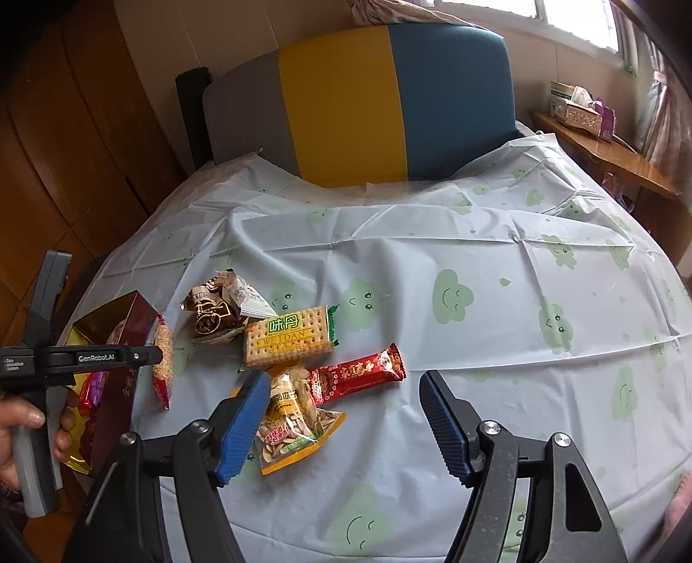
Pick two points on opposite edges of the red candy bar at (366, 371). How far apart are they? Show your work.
Physical size ≈ 8.1 cm
Opposite edges: (310, 390), (401, 360)
Apparent size = √((401 − 310)² + (390 − 360)²) = 96 px
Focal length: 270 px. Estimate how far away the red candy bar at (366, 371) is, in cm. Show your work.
Distance = focal length × physical size / apparent size = 270 × 8.1 / 96 = 22.8 cm
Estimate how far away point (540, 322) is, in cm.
21.6
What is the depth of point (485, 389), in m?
0.196
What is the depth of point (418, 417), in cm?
19.5
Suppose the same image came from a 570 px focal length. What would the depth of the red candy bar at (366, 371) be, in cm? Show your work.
Distance = focal length × physical size / apparent size = 570 × 8.1 / 96 = 48.1 cm
